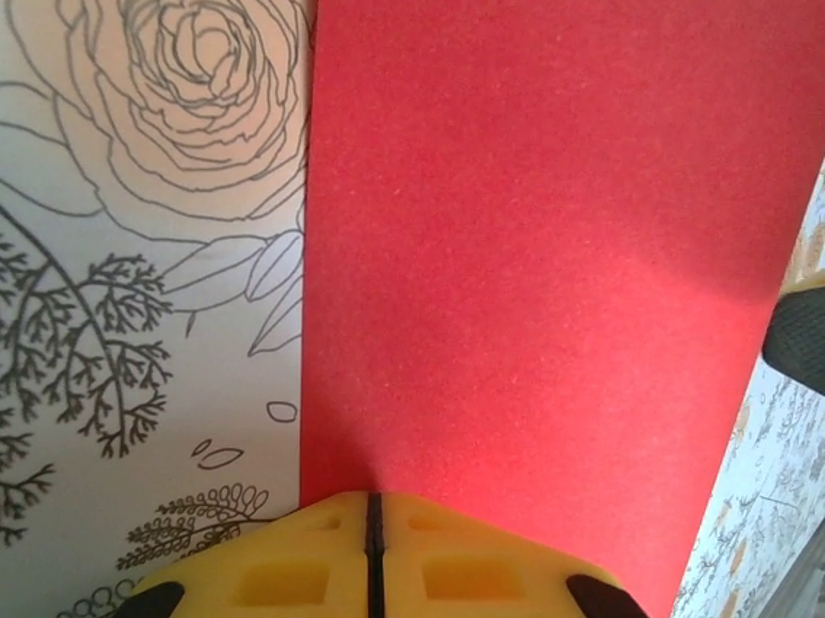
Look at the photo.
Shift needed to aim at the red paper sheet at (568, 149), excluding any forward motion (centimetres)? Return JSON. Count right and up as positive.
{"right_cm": 3.1, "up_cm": 5.5}
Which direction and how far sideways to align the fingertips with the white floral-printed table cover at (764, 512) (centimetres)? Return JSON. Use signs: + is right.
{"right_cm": 22.6}
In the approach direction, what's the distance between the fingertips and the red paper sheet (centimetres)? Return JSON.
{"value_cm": 2.5}
